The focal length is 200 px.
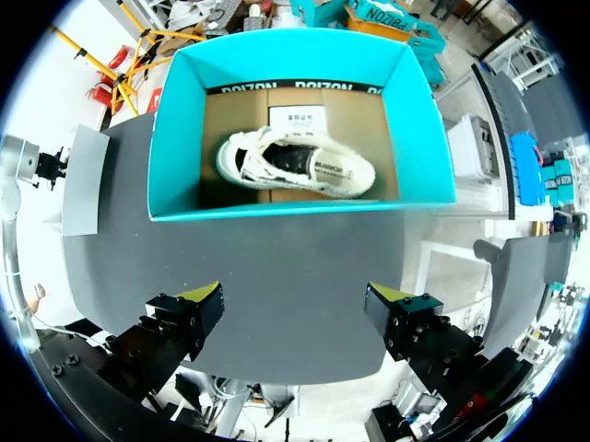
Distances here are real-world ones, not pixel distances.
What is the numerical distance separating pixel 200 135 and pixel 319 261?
336 mm

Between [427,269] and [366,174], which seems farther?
[427,269]

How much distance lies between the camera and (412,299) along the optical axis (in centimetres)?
7.9

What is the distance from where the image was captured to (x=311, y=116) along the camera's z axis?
0.341m

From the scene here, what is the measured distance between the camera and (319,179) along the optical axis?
0.313 meters

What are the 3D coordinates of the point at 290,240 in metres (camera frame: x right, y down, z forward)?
(-0.010, 0.039, 0.349)

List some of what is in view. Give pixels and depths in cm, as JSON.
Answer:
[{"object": "white paper", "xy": [298, 119], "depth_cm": 34.2}]

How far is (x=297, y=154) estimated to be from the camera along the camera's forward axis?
0.281 meters

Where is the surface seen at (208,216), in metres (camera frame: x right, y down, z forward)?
(-0.094, -0.002, 0.196)

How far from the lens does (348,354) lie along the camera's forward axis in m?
0.355

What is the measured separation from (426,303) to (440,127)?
0.817 ft

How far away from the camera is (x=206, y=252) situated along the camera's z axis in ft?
1.138

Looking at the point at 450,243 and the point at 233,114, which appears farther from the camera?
the point at 450,243

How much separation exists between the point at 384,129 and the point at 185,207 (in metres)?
0.402

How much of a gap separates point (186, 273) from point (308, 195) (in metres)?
0.293

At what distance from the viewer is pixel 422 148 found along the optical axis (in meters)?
0.245

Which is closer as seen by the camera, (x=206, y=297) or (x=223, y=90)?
(x=206, y=297)

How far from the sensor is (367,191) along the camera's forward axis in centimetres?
34.2
